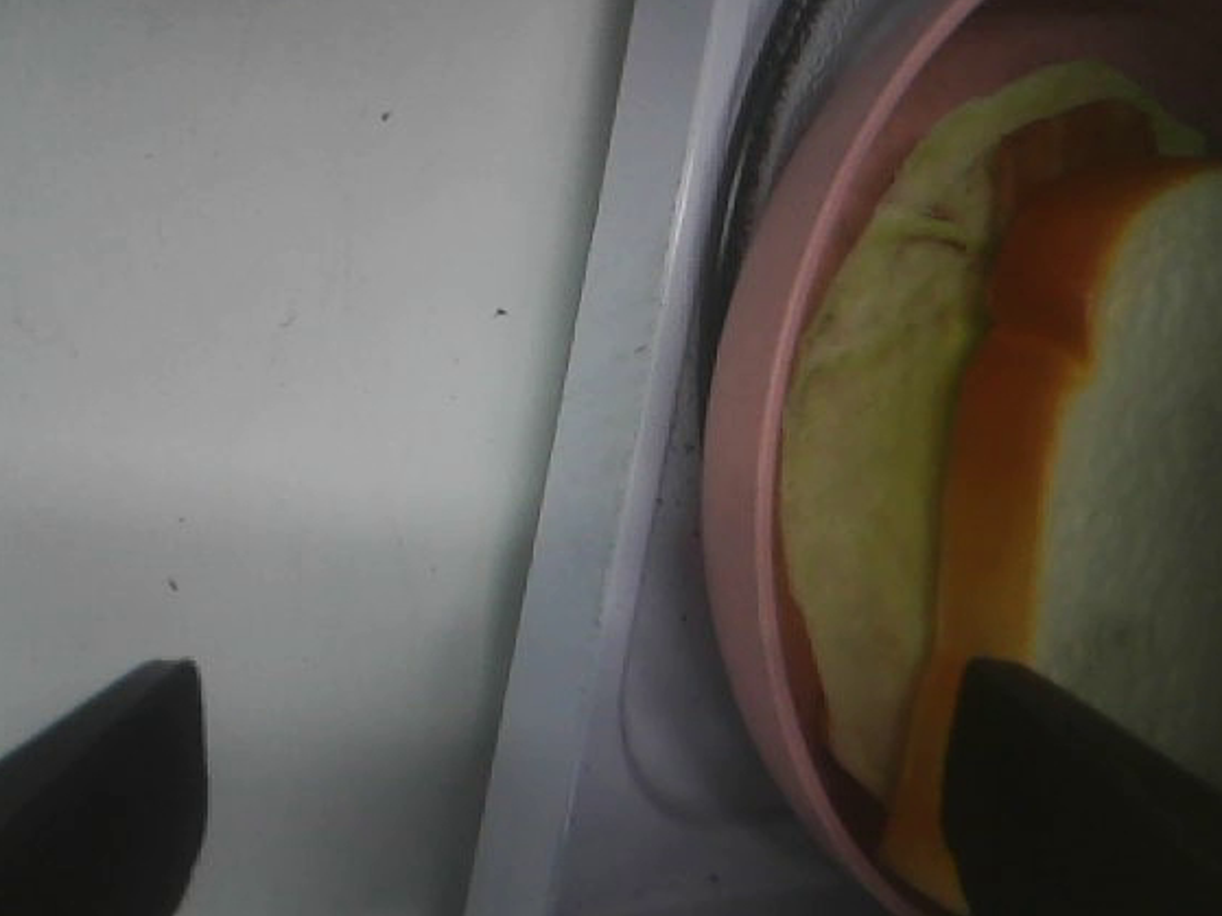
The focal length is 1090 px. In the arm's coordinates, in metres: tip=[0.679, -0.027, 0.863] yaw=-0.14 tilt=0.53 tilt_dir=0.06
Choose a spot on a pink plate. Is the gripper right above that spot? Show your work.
Pink plate: pixel (1196, 38)
Going straight down, the gripper lands at: (271, 475)
Gap right in the image ≈ 0.169 m
Gap up in the image ≈ 0.085 m
Image right, in the arm's axes = (cos(yaw), sin(yaw)) = (cos(-0.14), sin(-0.14)) = (0.990, -0.140)
Image up, in the arm's axes = (-sin(yaw), cos(yaw)) = (0.140, 0.990)
Move = gap right * image right + gap up * image up = 0.169 * (0.990, -0.140) + 0.085 * (0.140, 0.990) = (0.179, 0.060) m
Target = tip + move = (0.679, -0.027) + (0.179, 0.060) = (0.858, 0.033) m
Distance to move = sqrt(0.179^2 + 0.060^2) = 0.189 m
Lined up (within 0.02 m)? 0.189 >= 0.02, so no
